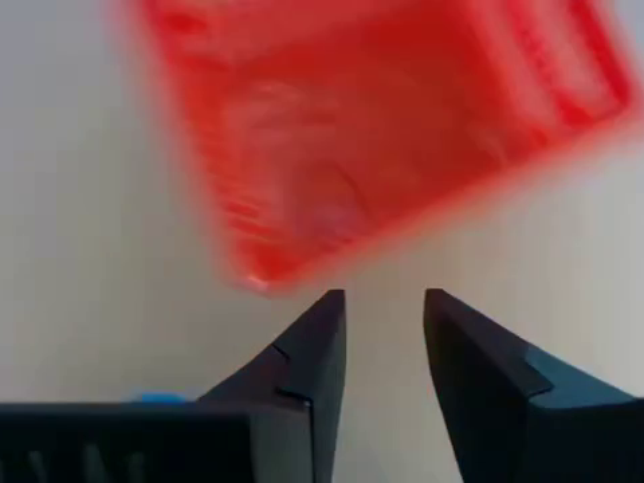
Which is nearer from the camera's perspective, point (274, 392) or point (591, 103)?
point (274, 392)

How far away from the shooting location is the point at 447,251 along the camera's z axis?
19.6 cm

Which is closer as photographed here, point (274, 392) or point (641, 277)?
point (274, 392)

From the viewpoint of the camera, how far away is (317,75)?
0.664ft

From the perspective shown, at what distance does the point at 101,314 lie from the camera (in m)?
0.193

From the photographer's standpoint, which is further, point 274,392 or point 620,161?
point 620,161

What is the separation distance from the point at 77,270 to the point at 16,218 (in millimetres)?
35

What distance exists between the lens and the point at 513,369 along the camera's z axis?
0.216 ft

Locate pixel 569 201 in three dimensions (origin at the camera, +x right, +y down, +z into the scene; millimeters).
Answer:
(117, -19, 198)

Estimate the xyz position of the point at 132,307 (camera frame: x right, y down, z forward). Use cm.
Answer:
(-8.1, 2.8, 19.3)

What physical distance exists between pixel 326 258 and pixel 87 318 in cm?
10.5

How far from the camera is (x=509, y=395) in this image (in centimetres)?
6.3

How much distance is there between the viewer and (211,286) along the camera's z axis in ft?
0.637

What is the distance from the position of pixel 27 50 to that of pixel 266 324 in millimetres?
162

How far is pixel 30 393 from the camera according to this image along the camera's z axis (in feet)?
0.622

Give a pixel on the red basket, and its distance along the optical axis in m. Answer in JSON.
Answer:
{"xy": [384, 128], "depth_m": 0.200}

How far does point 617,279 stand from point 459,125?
10.4cm

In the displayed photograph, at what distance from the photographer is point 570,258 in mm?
196
